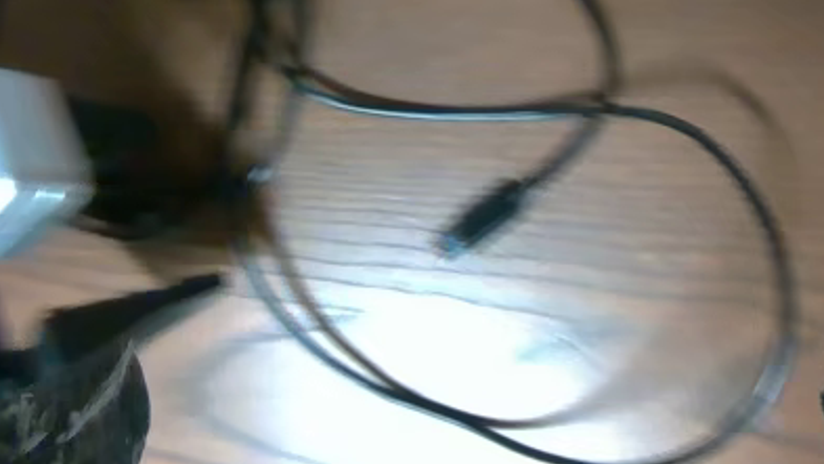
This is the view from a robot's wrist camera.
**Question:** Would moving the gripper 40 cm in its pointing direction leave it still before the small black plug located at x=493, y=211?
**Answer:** no

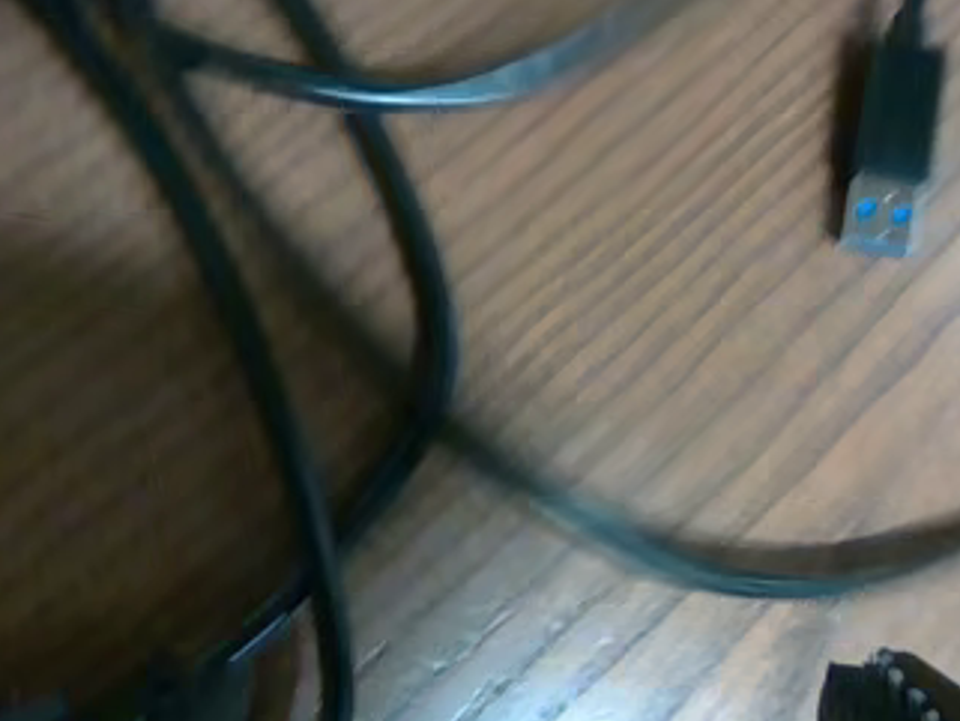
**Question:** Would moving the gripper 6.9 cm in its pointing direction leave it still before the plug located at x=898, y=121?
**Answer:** yes

